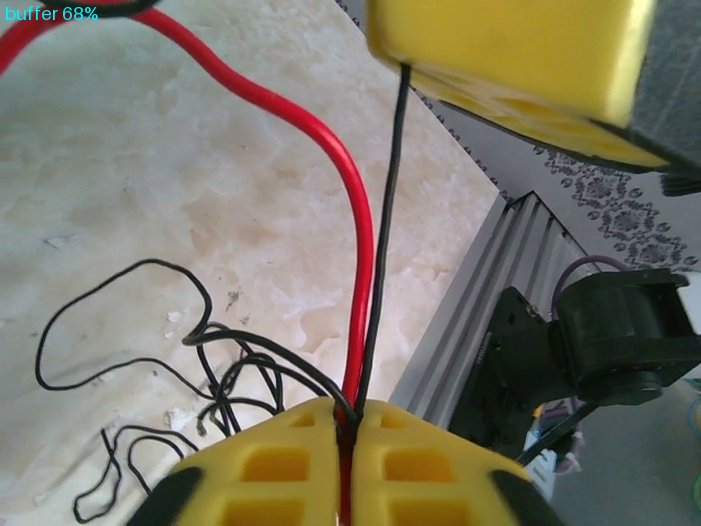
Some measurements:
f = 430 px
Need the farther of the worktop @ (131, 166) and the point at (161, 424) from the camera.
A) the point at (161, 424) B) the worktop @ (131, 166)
B

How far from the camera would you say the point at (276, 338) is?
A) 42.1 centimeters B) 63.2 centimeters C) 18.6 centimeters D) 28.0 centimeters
D

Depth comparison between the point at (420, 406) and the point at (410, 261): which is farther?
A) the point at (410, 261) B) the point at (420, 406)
A

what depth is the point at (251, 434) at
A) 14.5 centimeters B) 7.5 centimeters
B

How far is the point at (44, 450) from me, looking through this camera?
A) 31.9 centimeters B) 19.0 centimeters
B

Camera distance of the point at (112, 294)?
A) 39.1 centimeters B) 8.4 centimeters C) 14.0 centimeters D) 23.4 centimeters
D

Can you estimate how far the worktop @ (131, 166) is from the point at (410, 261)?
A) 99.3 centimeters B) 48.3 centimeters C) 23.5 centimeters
C

